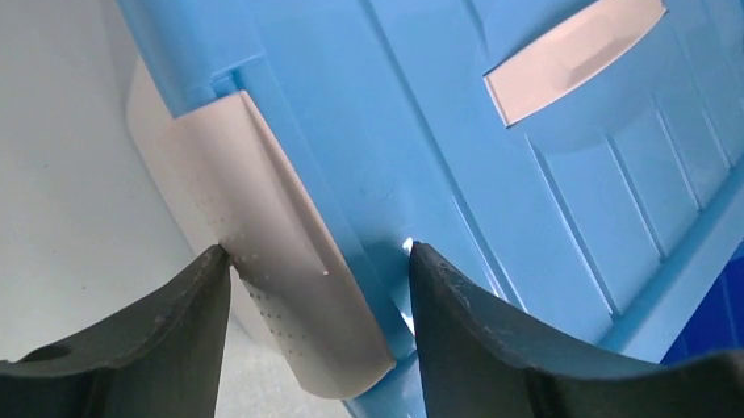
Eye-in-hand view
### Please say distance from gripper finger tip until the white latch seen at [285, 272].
24 mm

